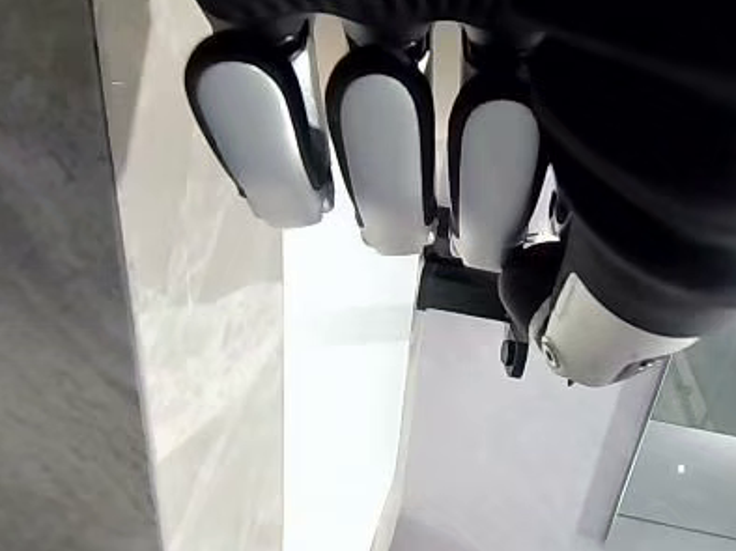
Measured from the camera, the farther of the spot at (626, 253) and the spot at (581, 533) is the spot at (581, 533).
The estimated depth of the spot at (21, 423) from the camera is 6.0 inches.
The spot at (6, 249) and the spot at (626, 253) are 4.7 inches apart.
The spot at (368, 107) is at a depth of 3.4 inches.
Measured from the camera, the spot at (383, 15) is 3.0 inches away.
